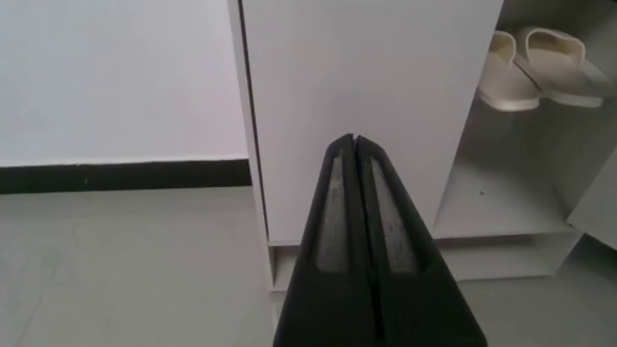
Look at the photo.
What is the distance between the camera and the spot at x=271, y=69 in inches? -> The depth is 14.4 inches.
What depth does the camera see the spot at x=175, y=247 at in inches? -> 28.2 inches or so.
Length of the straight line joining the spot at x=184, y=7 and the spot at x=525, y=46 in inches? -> Straight line: 18.6 inches.
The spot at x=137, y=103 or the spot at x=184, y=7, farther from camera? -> The spot at x=137, y=103, it's more distant.
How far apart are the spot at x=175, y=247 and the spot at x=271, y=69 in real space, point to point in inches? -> About 18.2 inches apart.
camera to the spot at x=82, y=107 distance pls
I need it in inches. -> Close to 27.3 inches.
